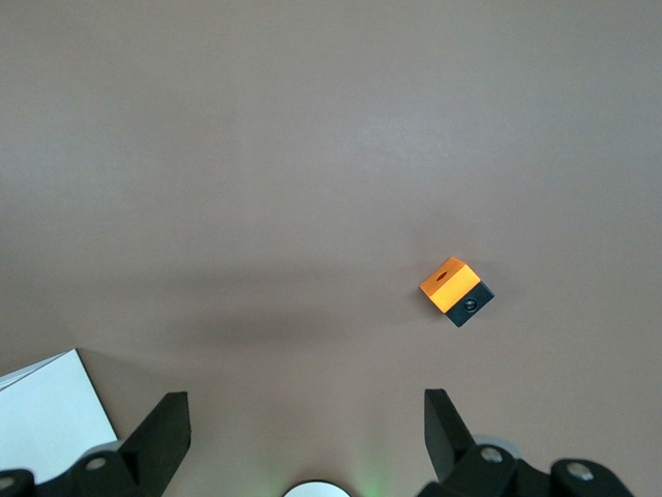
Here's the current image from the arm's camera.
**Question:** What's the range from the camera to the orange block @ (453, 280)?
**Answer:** The orange block @ (453, 280) sits about 577mm away.

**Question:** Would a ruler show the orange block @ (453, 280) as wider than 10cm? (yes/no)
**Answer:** no

